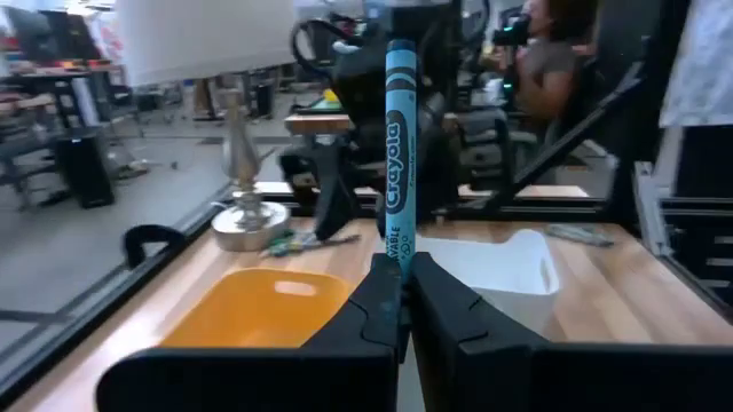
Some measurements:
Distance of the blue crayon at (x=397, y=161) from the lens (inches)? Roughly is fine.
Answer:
4in.
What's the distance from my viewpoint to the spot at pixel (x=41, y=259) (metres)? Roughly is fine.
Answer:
Depth: 2.33m.
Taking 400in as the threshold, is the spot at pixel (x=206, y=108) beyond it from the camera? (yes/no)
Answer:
no
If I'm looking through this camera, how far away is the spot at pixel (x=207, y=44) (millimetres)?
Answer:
Somewhere near 431mm.
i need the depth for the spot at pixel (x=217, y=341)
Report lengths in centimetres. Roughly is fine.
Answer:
Depth: 38cm.
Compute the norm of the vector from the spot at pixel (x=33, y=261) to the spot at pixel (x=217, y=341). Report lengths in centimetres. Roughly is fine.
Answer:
The distance is about 276cm.
